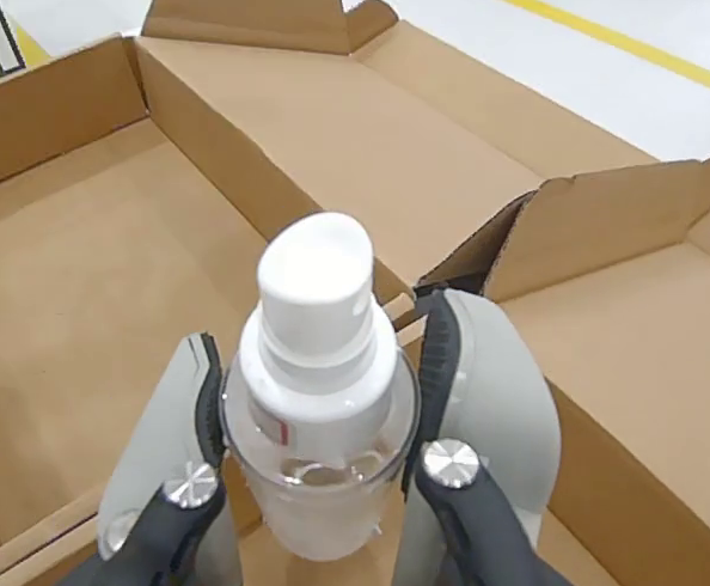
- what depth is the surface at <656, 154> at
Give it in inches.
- Approximately 54.4 in
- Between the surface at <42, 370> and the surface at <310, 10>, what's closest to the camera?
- The surface at <42, 370>
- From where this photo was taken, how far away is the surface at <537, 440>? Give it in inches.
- Approximately 3.9 in
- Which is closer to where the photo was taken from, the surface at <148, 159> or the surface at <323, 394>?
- The surface at <323, 394>
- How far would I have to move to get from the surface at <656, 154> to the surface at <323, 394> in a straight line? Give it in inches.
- Approximately 59.7 in
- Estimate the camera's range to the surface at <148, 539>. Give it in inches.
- Approximately 3.0 in
